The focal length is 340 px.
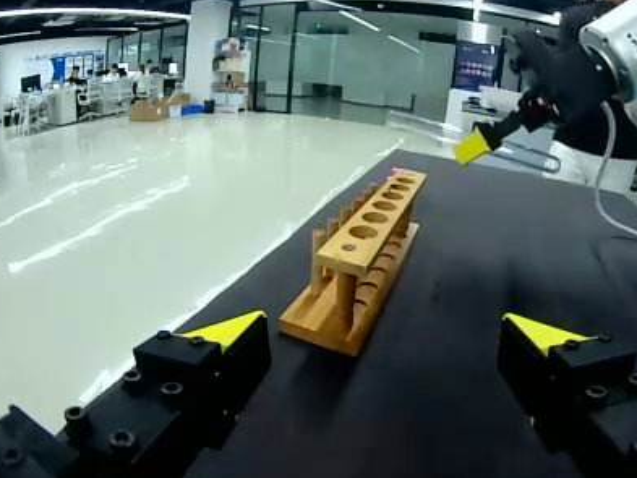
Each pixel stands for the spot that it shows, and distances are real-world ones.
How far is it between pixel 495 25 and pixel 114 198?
236.97 inches

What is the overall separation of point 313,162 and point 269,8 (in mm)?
4002

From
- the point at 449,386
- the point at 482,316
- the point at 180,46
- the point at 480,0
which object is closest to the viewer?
the point at 449,386

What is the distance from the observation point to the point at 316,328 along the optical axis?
0.871ft

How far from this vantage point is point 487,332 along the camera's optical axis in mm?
271

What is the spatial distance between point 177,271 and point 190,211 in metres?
0.84

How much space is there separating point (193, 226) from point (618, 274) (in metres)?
2.39

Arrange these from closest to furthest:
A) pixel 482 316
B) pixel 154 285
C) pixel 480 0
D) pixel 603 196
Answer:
pixel 482 316 → pixel 603 196 → pixel 154 285 → pixel 480 0

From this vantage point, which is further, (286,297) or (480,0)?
(480,0)

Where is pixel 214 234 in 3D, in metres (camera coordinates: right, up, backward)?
(-0.705, 0.018, -2.241)

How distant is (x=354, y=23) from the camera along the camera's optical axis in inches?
204.04

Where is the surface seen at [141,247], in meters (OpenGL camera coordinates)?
(-1.156, -0.085, -2.008)

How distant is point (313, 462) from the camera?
17.4 centimetres

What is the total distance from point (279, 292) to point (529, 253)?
12.94 inches

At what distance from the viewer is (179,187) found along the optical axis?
2.97 metres

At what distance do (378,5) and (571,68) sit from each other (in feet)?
20.25

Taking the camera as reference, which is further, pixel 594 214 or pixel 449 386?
pixel 594 214

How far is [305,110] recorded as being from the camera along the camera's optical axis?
5905mm

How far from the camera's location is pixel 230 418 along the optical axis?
8.4 cm

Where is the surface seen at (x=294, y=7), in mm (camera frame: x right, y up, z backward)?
(-686, 4236, -5332)

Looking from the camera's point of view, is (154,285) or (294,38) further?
(294,38)

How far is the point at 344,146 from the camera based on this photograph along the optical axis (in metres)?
4.30

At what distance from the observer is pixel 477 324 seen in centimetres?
28.2
